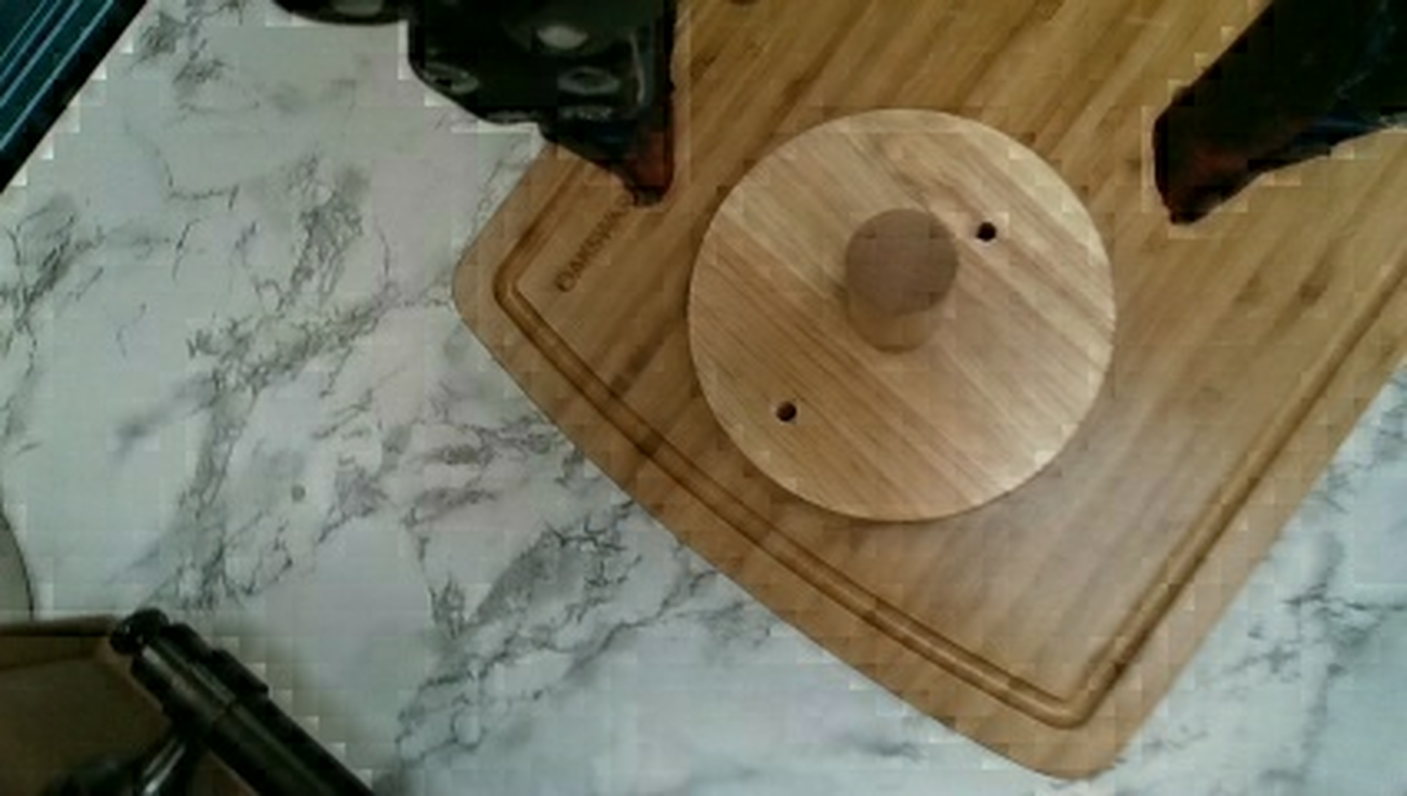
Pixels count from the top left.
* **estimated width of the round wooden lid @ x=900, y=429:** 14.1 centimetres
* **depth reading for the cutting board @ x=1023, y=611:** 35.2 centimetres
